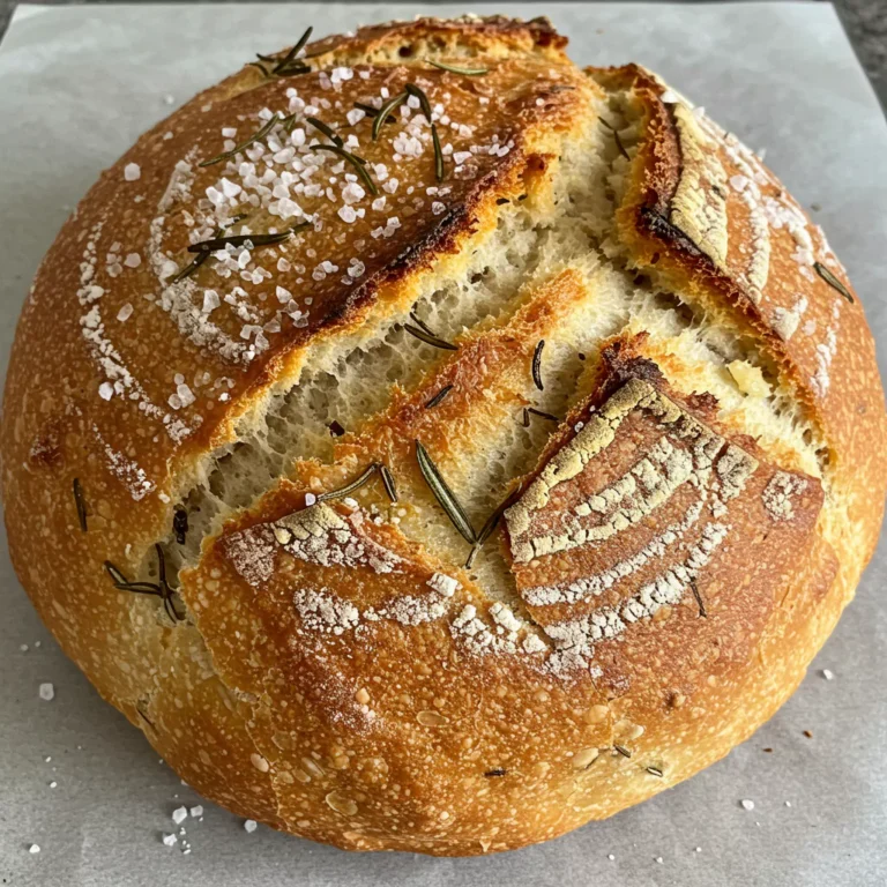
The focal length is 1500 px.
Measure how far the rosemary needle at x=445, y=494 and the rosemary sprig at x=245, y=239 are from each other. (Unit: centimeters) About 8.2 centimeters.
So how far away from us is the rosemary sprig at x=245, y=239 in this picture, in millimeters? About 376 millimeters.
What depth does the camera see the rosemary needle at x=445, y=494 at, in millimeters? About 361 millimeters.
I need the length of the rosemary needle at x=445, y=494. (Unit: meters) About 0.028 meters.
